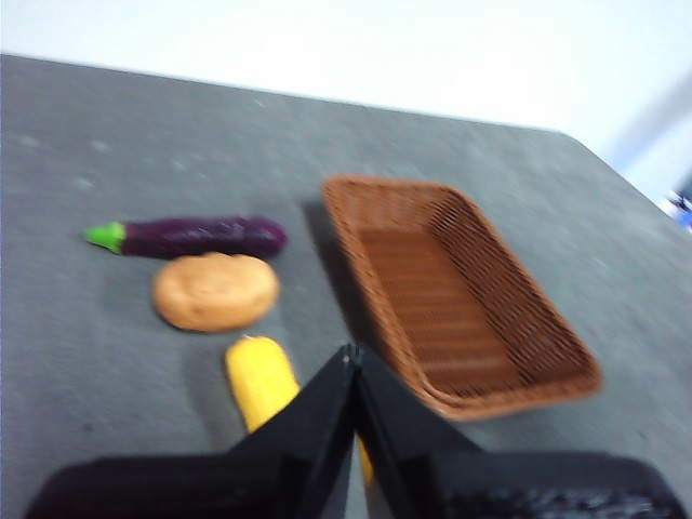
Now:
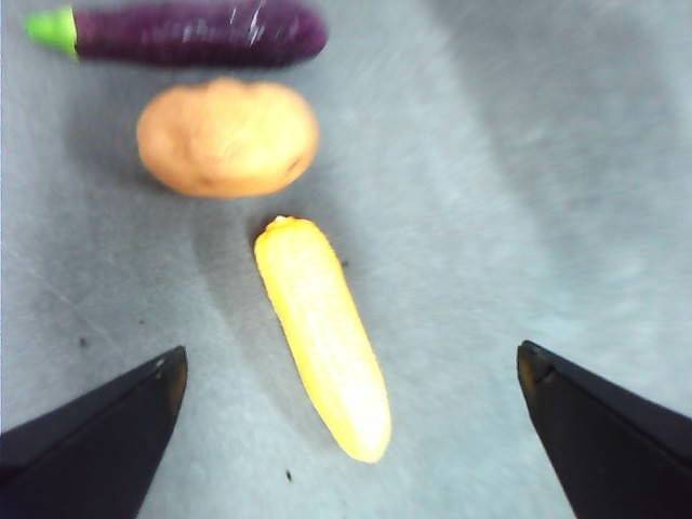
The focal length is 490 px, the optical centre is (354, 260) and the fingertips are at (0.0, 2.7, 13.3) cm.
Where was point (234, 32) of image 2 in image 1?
[223, 233]
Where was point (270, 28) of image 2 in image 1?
[248, 231]
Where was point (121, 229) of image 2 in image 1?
[130, 353]
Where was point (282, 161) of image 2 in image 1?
[251, 297]
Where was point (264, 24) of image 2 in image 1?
[244, 229]
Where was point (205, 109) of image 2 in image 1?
[202, 264]
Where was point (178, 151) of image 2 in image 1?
[180, 289]
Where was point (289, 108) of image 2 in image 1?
[258, 265]
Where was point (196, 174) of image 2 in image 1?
[191, 304]
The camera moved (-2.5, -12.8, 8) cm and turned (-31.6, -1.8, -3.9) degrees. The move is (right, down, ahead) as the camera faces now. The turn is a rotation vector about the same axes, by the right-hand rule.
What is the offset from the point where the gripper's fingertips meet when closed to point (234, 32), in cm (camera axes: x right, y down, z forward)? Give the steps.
Match in image 1: (223, 233)
Lens distortion: small
Corrected for the turn = (223, 233) rotated by (31.6, 1.8, 3.9) degrees = (226, -89)
Parallax in y = -89 - 32 = -121 px
Pixels from centre = -89 - 260 = -349 px
Depth = (focal length * move down - pixels from centre * move ahead) / parallax = (490 * (-12.8) - (-349) * 8) / (-121) = (-6272 - (-2792)) / (-121) = -3480 / (-121) = 28.8 cm
Right of the camera = (x - centre x) * depth / focal length = (234 - 354) * 28.8 / 490 = -7.1 cm
Down from the camera = (y - centre y) * depth / focal length = (32 - 260) * 28.8 / 490 = -13.4 cm
From the fingertips = (right, down, depth) - fingertips = (-7.1, -13.4, 28.8) - (0.0, 2.7, 13.3) = (-7.1, -16.1, 15.5) cm
Between the fingers? no
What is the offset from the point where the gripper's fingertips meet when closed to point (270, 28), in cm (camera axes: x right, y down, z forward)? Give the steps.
Match in image 1: (248, 231)
Lens distortion: small
Corrected for the turn = (248, 231) rotated by (31.6, 1.8, 3.9) degrees = (256, -90)
Parallax in y = -90 - 28 = -118 px
Pixels from centre = -90 - 260 = -350 px
Depth = (focal length * move down - pixels from centre * move ahead) / parallax = (490 * (-12.8) - (-350) * 8) / (-118) = (-6272 - (-2800)) / (-118) = -3472 / (-118) = 29.4 cm
Right of the camera = (x - centre x) * depth / focal length = (270 - 354) * 29.4 / 490 = -5.0 cm
Down from the camera = (y - centre y) * depth / focal length = (28 - 260) * 29.4 / 490 = -13.9 cm
From the fingertips = (right, down, depth) - fingertips = (-5.0, -13.9, 29.4) - (0.0, 2.7, 13.3) = (-5.0, -16.6, 16.1) cm
Between the fingers? no
